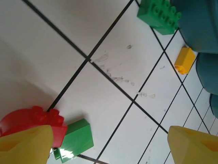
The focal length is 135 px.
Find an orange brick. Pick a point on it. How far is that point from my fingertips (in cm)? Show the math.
Where the fingertips would meet: at (110, 132), depth ≈ 9.4 cm
Orange brick: at (184, 60), depth ≈ 24.0 cm
Forward = object depth - fingertip depth = 24.0 - 9.4 = 14.6 cm
Right of the fingertips ≈ 13.6 cm
Down from the fingertips ≈ -7.4 cm
Straight-line distance = sqrt(forward^2 + right^2 + down^2) = sqrt(14.6^2 + 13.6^2 + (-7.4)^2) = 21.3 cm
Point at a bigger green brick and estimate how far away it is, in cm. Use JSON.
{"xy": [160, 15], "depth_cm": 17.1}
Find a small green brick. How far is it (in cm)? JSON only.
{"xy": [76, 138], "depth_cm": 14.6}
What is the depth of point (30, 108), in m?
0.127
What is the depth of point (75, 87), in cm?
14.8
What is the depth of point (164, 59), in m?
0.230
